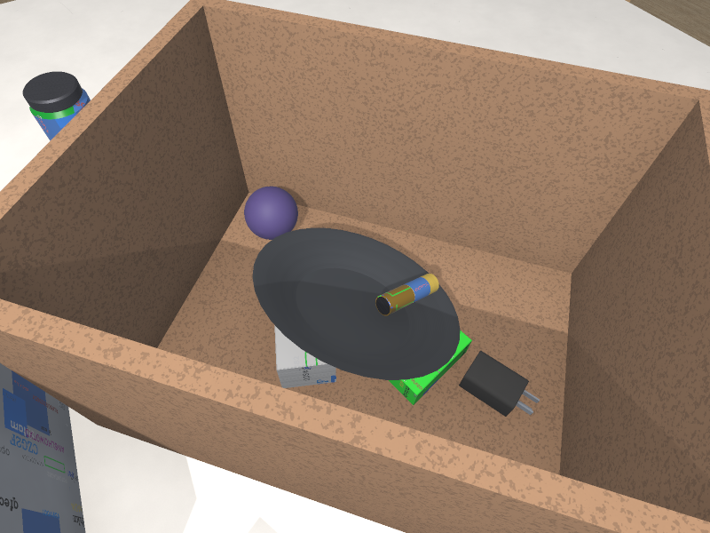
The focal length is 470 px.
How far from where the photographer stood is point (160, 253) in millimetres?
408

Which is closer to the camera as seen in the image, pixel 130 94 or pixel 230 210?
pixel 130 94

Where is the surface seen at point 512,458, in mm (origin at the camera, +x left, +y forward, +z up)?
(-132, 395, -161)

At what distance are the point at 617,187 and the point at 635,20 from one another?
22.92 inches

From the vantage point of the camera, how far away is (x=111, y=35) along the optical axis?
29.11 inches

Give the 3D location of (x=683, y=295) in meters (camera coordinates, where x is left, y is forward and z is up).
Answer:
(-0.193, 0.276, -0.017)

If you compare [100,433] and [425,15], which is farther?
[425,15]

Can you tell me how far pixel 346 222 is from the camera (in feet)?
1.75

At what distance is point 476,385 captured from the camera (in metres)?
0.41

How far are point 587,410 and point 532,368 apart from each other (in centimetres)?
7.6

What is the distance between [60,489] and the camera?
349 millimetres

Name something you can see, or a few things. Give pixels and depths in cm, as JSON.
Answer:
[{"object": "plug", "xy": [496, 385], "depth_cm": 40.2}, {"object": "ball", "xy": [271, 212], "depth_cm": 47.5}, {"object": "battery", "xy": [406, 294], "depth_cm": 40.6}, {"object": "plate", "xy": [341, 306], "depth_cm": 40.3}]

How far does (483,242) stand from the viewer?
1.653ft

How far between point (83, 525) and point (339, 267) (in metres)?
0.29

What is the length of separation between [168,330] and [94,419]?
0.10 m

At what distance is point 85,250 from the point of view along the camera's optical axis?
1.048 ft

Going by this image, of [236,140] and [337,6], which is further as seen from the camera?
[337,6]

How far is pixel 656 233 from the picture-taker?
331mm
